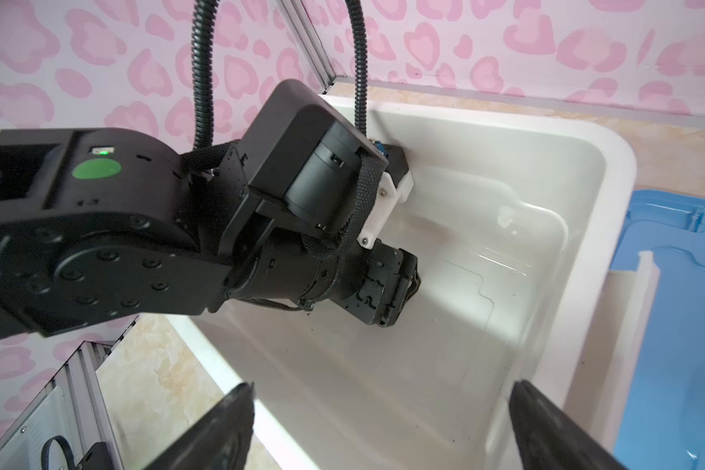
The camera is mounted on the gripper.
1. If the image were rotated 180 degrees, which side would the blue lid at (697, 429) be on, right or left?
left
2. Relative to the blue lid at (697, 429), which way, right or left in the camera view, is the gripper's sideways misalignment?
left
